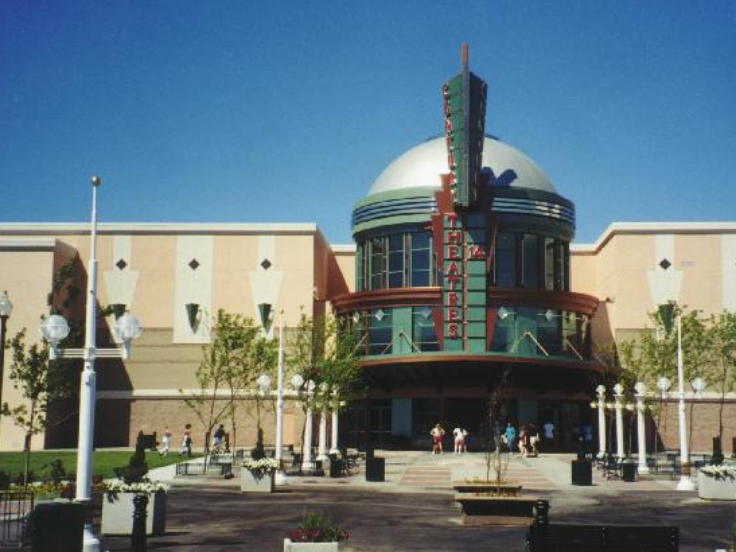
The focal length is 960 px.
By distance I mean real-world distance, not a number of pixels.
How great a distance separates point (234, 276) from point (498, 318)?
18.5 metres

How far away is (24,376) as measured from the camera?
4613cm

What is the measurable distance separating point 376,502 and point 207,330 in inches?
1492

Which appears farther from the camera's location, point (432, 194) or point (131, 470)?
point (432, 194)

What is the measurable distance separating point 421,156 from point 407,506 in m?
43.4

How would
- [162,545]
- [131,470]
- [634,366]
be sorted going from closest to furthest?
[162,545]
[131,470]
[634,366]

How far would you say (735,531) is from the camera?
596 inches

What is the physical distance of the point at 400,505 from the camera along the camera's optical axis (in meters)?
28.9

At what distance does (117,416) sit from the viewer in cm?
6551

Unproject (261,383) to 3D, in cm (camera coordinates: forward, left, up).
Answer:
(3725, 410, -413)

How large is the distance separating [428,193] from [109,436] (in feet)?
89.1

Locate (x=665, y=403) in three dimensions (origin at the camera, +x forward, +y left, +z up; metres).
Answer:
(57.46, -17.77, -7.60)

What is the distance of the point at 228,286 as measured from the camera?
66.7 meters

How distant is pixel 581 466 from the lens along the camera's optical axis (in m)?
37.2

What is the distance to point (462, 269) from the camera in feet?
203

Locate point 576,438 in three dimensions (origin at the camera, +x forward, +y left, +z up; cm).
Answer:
(6527, -1415, -1100)

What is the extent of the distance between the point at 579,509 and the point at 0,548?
1637cm

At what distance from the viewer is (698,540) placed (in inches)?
844

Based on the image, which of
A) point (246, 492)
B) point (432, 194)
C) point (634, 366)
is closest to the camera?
point (246, 492)

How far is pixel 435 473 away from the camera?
142 ft

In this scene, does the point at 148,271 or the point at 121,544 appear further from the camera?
the point at 148,271

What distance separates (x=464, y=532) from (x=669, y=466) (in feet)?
92.2

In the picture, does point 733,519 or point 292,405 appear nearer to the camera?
point 733,519
